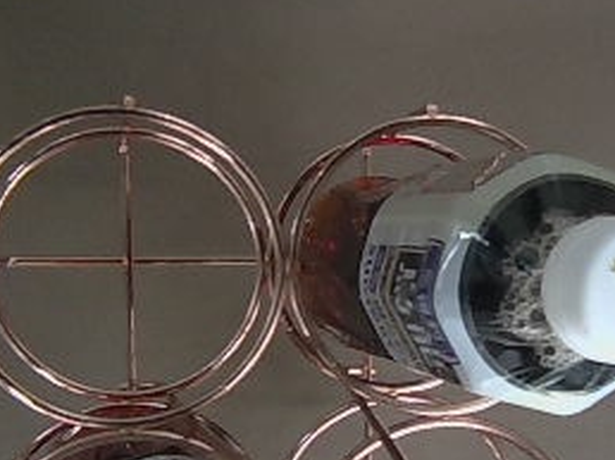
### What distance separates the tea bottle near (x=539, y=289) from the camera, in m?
The camera is 0.236 m from the tea bottle near (x=539, y=289).

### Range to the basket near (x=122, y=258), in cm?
I'd estimate 48.0 cm.

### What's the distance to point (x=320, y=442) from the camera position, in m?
Depth: 0.483 m.

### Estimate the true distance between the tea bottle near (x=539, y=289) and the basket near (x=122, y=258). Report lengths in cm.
approx 27.5 cm

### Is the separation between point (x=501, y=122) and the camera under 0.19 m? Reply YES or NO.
NO

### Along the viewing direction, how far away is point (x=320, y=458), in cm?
Around 48.3 cm.

